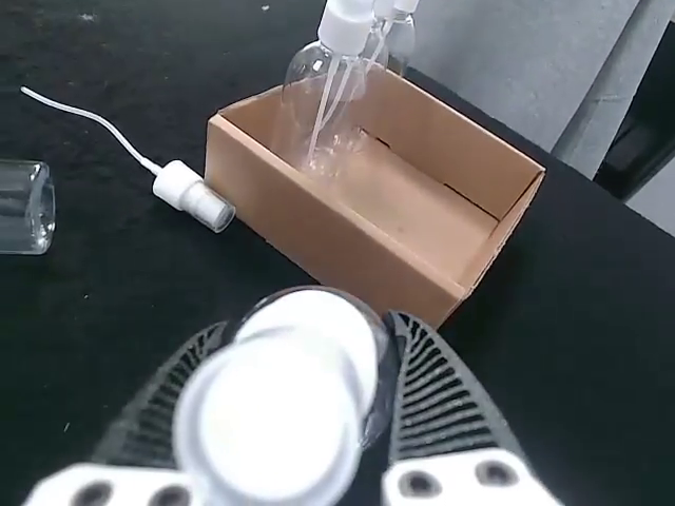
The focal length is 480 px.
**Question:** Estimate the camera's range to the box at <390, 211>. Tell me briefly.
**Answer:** 306mm or so.

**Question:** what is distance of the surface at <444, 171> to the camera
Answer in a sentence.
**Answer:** I'd say 333mm.

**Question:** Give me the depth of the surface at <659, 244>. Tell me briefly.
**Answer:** Roughly 364mm from the viewpoint.

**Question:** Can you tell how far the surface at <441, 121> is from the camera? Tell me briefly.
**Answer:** Maybe 320mm.

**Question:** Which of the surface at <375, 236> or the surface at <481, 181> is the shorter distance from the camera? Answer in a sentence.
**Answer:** It looks like the surface at <375, 236> is nearer.

